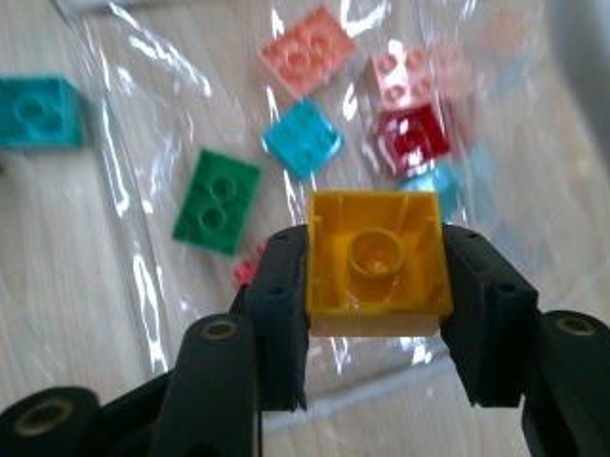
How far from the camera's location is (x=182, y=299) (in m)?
0.227

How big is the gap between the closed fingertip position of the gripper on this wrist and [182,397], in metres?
0.067

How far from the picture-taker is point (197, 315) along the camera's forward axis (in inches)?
8.96

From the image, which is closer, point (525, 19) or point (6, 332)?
point (6, 332)

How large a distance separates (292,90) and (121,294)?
0.138 meters

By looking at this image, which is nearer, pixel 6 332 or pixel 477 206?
pixel 6 332

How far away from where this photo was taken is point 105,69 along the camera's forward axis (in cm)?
22.6

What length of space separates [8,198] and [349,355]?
195 millimetres

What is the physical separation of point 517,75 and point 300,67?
0.471ft

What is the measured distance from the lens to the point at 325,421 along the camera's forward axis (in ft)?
0.763

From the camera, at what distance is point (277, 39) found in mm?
211

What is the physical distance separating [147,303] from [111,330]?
0.87 inches

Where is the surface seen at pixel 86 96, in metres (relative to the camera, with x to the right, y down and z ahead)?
(-0.113, -0.069, 0.224)

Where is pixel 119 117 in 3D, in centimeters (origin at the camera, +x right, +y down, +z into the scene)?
(-9.7, -5.9, 22.6)

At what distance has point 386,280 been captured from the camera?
0.292ft

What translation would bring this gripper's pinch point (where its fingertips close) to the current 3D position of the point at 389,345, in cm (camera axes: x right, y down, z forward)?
(3.1, 6.2, 12.6)

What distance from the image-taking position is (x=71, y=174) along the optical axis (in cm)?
22.3

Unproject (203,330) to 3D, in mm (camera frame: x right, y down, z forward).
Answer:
(-16, 17, 69)

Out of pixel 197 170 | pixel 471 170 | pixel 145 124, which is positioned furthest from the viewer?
pixel 471 170

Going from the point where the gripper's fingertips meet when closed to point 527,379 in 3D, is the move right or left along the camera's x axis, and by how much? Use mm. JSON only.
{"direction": "right", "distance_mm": 21}

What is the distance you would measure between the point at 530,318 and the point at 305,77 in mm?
181

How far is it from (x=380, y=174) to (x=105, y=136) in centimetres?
15.0

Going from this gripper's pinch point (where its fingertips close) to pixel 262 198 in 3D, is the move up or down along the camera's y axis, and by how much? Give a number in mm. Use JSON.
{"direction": "up", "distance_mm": 23}

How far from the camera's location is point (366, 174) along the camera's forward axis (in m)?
0.240

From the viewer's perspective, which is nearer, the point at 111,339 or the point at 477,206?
the point at 111,339

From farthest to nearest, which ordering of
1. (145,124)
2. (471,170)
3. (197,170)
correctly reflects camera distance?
(471,170), (145,124), (197,170)

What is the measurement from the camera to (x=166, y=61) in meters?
0.230
